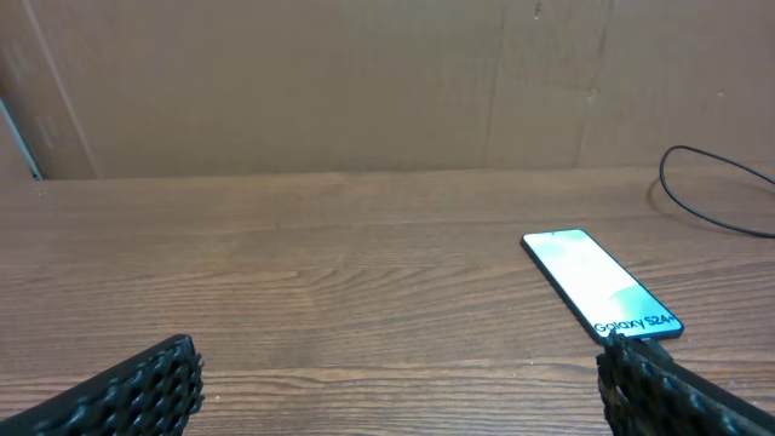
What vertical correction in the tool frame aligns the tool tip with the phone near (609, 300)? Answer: down 14.4 centimetres
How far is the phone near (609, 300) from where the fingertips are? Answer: 31.9 centimetres
